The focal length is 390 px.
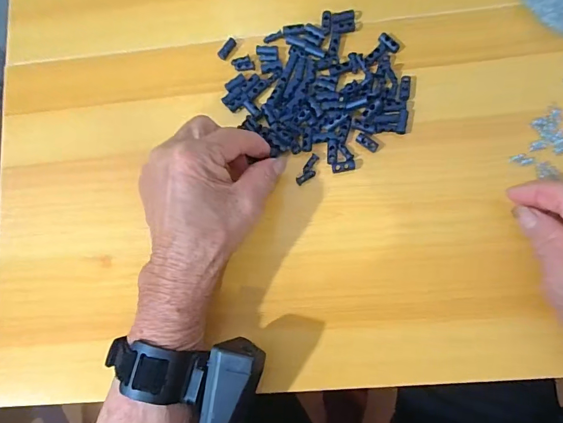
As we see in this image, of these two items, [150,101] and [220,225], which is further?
[150,101]

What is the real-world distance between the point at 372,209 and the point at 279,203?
0.07m

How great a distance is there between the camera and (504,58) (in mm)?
322

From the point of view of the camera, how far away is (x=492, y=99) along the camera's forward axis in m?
0.32

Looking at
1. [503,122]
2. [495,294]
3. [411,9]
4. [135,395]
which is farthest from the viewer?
[411,9]

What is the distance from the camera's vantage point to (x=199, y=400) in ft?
0.81

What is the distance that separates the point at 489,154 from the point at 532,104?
0.172 ft

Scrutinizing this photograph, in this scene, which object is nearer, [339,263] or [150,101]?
[339,263]

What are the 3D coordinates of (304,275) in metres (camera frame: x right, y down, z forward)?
(0.018, 0.050, 0.297)

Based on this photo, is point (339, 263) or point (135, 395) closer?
point (135, 395)

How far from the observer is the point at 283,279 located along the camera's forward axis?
0.30 metres

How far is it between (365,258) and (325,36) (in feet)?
0.61

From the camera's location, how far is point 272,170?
11.71 inches

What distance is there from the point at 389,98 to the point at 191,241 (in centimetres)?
19.3

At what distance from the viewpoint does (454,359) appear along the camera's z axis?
0.28 metres

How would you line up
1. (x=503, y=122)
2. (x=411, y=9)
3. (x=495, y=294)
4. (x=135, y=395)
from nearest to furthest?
(x=135, y=395) → (x=495, y=294) → (x=503, y=122) → (x=411, y=9)

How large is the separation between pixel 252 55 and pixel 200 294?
0.674 feet

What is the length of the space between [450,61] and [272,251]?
0.21 metres

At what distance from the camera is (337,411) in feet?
2.29

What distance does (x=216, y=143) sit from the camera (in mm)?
261

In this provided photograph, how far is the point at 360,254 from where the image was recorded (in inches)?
11.69

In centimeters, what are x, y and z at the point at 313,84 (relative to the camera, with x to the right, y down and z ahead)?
(2.6, -10.0, 33.2)

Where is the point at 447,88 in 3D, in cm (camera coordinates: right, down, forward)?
(13.2, -9.6, 32.5)
